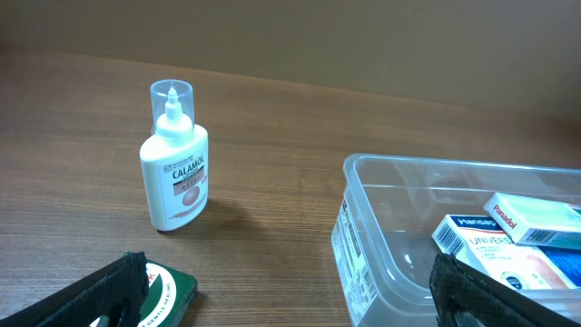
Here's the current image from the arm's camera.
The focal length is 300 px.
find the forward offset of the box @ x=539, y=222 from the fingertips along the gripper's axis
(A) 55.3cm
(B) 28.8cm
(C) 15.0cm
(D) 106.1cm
C
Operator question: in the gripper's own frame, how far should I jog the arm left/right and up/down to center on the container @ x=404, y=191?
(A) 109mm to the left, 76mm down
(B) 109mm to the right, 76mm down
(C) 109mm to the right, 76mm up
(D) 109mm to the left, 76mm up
B
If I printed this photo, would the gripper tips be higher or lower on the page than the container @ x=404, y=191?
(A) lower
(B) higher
A
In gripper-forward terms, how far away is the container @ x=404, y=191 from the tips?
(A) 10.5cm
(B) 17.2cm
B
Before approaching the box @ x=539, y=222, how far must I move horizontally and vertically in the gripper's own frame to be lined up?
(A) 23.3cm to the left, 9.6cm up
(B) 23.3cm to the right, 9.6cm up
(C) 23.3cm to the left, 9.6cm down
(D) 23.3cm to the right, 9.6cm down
D
